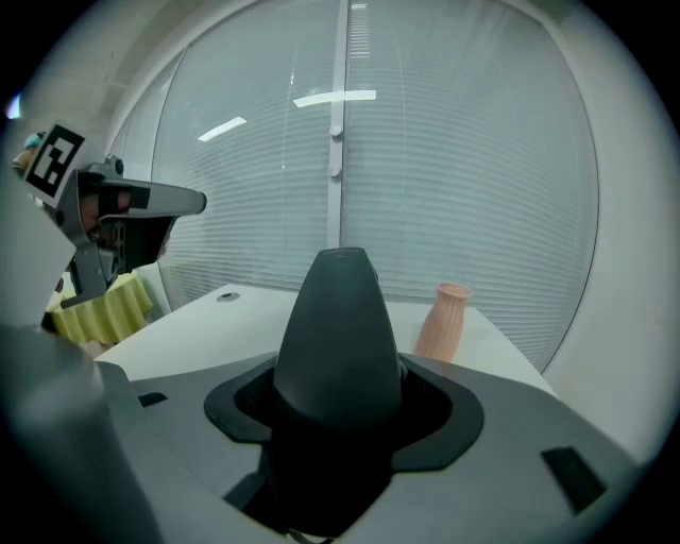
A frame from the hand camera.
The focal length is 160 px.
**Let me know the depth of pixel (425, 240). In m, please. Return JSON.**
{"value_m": 0.376}

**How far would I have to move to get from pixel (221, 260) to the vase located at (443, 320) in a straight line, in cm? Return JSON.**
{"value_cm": 67.4}

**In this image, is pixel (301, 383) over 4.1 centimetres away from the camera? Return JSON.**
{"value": true}

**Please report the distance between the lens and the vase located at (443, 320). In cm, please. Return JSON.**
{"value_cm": 17.1}

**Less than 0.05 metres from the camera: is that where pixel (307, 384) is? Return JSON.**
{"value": false}

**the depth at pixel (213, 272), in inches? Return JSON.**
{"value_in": 21.2}

